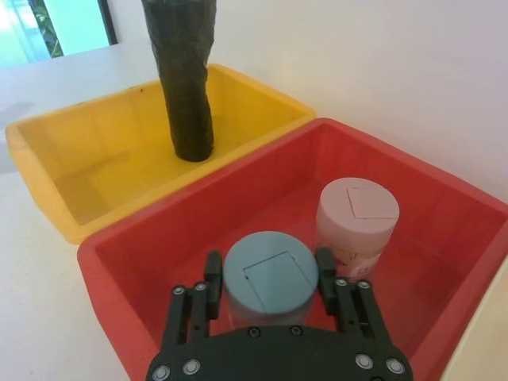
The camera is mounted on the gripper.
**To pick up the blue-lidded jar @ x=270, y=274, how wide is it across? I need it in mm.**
49

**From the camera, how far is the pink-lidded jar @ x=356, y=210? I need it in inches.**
8

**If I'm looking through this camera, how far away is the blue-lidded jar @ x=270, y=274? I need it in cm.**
16

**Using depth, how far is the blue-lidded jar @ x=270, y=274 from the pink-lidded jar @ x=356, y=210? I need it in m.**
0.07

